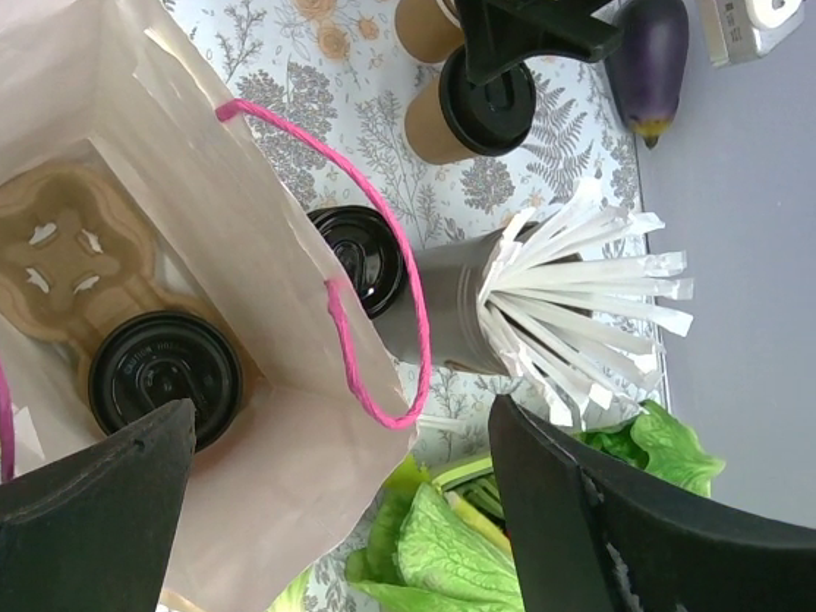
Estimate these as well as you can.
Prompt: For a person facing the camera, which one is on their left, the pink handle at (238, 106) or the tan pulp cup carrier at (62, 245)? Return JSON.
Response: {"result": "the pink handle"}

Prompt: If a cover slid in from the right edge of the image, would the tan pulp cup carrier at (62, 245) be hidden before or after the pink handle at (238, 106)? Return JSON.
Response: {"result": "after"}

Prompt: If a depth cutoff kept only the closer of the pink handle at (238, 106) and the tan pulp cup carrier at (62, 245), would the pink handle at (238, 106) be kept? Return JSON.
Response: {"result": "yes"}

